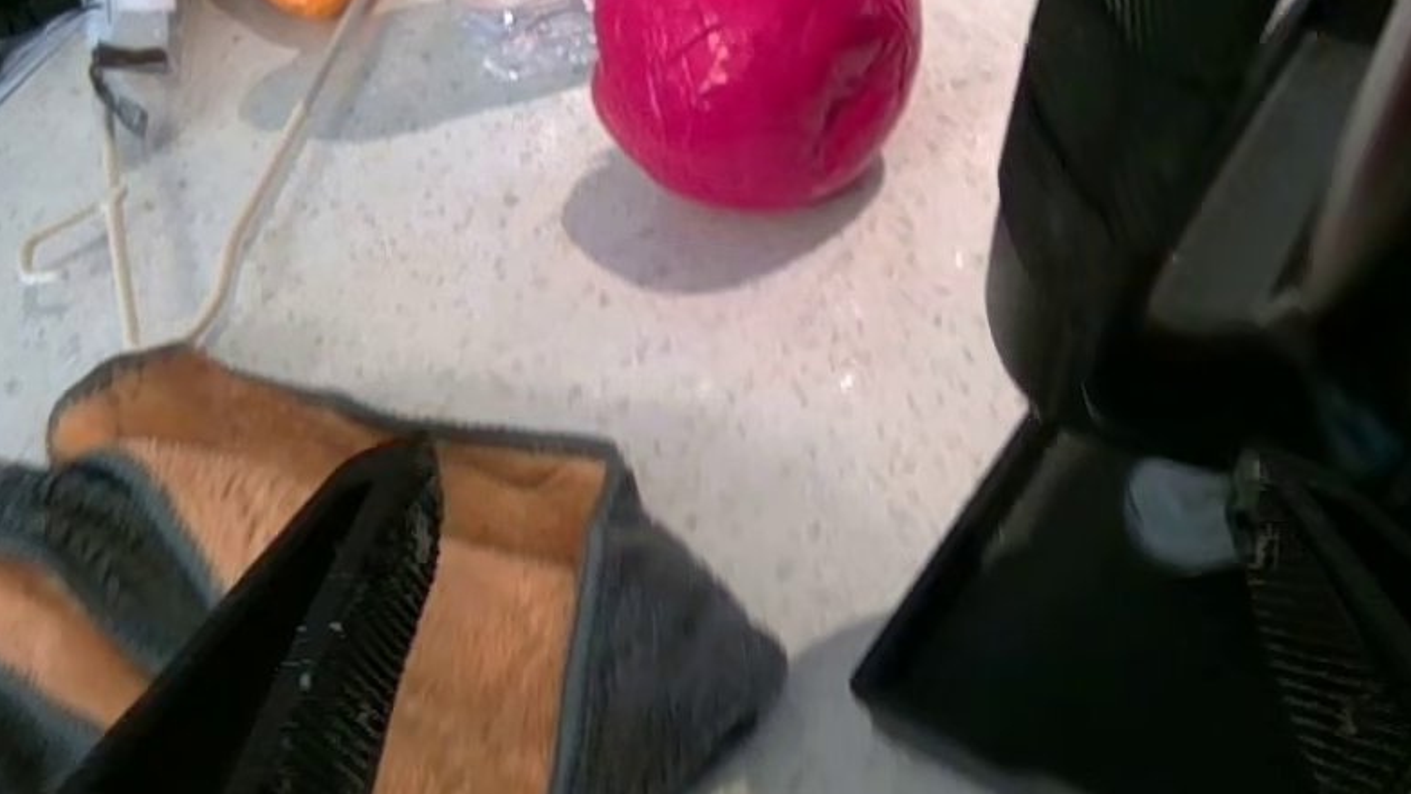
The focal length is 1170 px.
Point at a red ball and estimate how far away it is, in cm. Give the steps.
Location: (753, 33)
Endpoints: (594, 41), (921, 41)
Span in the image = 921 - 594 = 327 px
Real span ~ 7.7 cm
Distance from the camera = focal length * real span / span in the image = 1170 * 7.7 / 327 = 27.6 cm
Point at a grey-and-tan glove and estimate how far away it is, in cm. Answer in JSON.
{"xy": [488, 683], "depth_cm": 20.5}
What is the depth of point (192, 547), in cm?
22.6
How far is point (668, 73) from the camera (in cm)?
26.3
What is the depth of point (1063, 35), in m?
0.133
